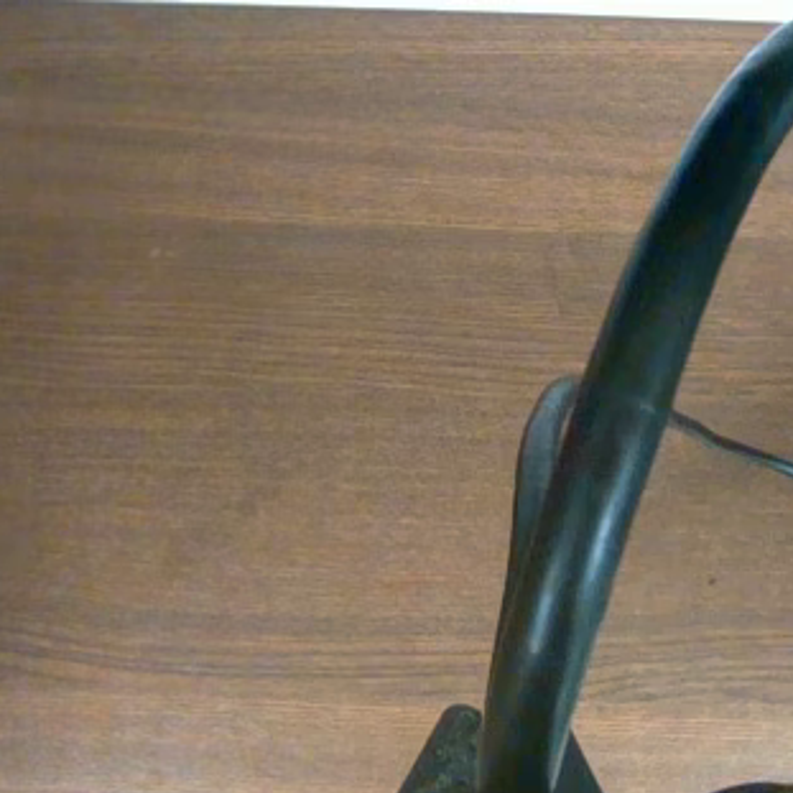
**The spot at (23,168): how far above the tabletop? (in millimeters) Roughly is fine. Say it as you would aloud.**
Zero millimetres

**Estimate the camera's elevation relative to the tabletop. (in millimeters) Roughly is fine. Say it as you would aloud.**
Four hundred seventy-four millimetres

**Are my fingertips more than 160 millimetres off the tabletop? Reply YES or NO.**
YES

